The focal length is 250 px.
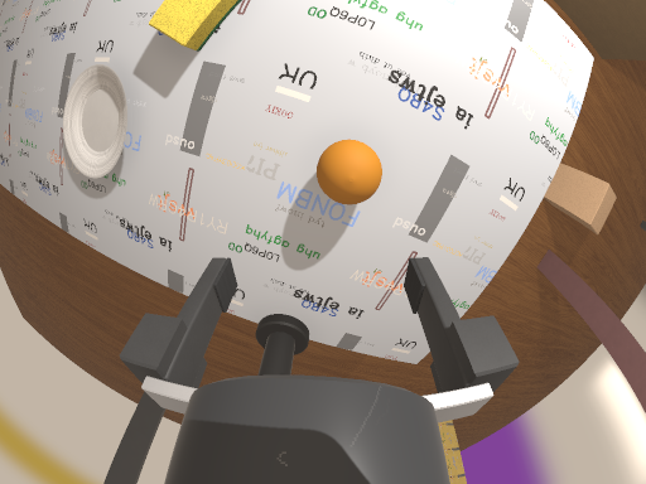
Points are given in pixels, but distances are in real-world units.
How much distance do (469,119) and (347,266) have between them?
0.249m

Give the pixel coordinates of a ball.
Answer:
[348, 172]

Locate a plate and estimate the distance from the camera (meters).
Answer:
[95, 121], 0.242 meters

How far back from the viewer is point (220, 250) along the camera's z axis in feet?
1.115

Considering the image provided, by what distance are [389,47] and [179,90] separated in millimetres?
249

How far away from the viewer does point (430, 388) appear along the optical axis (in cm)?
182.6

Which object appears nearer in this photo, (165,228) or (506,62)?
(506,62)

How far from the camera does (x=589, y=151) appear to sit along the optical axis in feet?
2.734

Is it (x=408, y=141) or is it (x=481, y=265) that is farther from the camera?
(x=481, y=265)

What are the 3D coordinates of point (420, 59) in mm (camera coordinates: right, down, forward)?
(108, -201, 215)

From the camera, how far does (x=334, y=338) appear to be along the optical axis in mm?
413

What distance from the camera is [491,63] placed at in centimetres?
20.4

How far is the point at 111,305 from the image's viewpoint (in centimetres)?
155.4

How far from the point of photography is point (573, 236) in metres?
1.093

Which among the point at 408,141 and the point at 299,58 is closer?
the point at 299,58

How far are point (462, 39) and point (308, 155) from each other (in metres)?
0.237

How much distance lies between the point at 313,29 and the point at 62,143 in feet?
1.509

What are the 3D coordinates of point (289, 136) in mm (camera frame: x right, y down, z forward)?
(-37, -118, 266)

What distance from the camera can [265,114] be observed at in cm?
25.4
